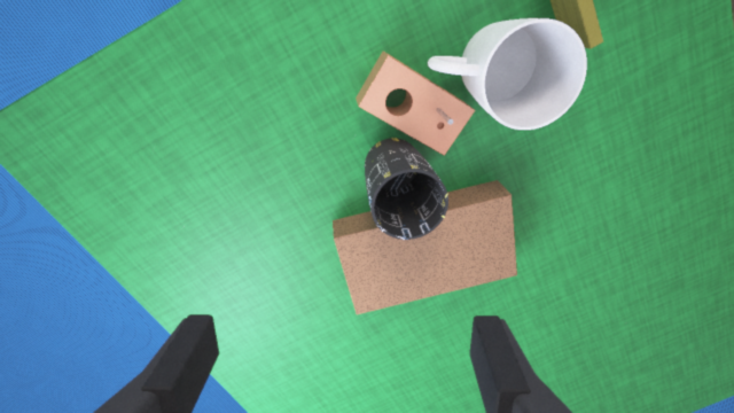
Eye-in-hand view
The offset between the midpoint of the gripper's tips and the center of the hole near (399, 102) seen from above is 0.075 m.
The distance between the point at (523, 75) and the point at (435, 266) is 0.237 m.
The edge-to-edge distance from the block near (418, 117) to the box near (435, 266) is 0.063 m.
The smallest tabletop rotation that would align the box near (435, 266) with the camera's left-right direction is 12 deg.
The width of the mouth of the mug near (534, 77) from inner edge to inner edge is 0.092 m.
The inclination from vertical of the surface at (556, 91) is 4 deg.
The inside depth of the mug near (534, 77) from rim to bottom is 0.081 m.
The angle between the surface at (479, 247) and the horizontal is 0 deg.
